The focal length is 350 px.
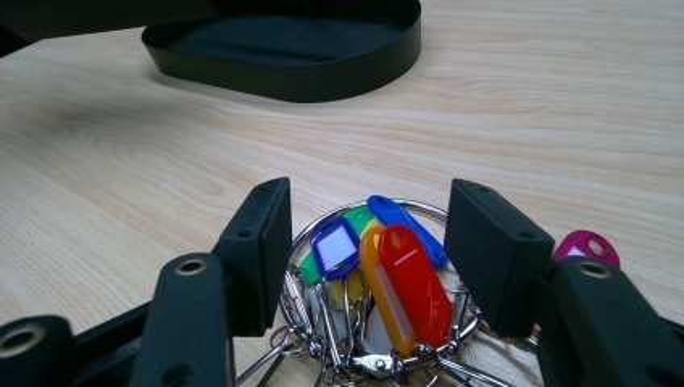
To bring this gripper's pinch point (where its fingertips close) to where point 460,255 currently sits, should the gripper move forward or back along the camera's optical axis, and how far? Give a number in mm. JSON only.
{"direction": "back", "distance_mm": 18}

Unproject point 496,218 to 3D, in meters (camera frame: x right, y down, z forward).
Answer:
(0.036, 0.006, 0.080)

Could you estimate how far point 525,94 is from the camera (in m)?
0.226

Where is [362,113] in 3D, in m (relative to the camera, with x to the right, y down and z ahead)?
(0.014, -0.055, 0.240)

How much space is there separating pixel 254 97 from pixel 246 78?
0.052 ft

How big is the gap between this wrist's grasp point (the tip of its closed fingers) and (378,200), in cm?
5.9

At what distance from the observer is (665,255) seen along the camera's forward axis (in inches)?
5.43

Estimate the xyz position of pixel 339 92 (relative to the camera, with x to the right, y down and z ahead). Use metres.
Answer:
(-0.001, -0.073, 0.254)

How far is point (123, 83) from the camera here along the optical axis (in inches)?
13.60

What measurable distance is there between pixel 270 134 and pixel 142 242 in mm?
103

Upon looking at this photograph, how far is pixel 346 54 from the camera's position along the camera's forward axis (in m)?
0.305

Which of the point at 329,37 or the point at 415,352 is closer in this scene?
the point at 415,352

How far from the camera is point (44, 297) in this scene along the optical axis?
17.6 cm

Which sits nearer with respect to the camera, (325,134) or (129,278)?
(129,278)

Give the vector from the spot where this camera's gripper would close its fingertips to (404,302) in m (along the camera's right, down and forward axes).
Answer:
(0.013, 0.032, 0.010)

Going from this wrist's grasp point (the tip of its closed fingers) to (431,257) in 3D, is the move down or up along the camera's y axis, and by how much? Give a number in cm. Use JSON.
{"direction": "down", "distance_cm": 1.9}

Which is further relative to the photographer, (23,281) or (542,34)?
(542,34)

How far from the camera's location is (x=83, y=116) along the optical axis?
0.309 m

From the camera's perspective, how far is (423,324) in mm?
122

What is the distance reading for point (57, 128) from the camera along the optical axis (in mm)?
303

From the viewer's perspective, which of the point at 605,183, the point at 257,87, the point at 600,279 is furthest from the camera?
the point at 257,87

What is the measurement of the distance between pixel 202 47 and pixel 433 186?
31.4 cm

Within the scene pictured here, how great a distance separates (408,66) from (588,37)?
0.441 feet

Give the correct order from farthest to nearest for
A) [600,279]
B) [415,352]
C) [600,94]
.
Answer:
[600,94] → [415,352] → [600,279]

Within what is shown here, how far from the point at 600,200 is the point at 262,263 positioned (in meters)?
0.162

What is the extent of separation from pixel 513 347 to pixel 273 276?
0.097 meters

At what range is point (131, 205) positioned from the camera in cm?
21.4
